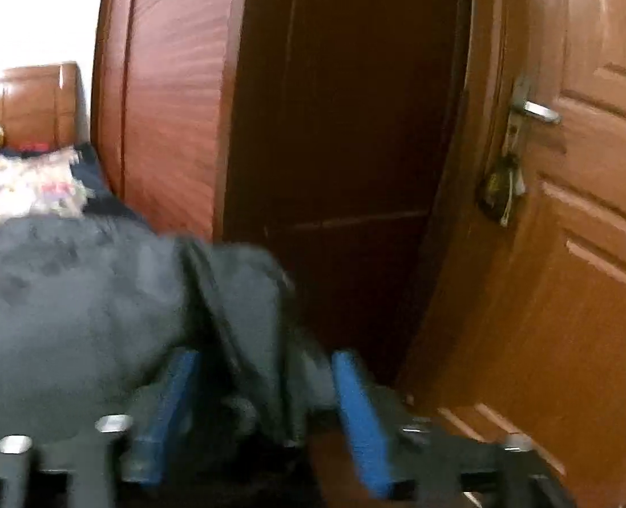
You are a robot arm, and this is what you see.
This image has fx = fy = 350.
Q1. What's the camera depth reading for pixel (565, 308) (cm)?
A1. ~54.0 cm.

Q2. What's the 3D distance pixel (569, 356) to pixel (565, 308) (cm)?
A2. ~9.3 cm.

Q3. Camera-wise, pixel (569, 356) or pixel (57, 139), which is closer?
A3. Pixel (569, 356).

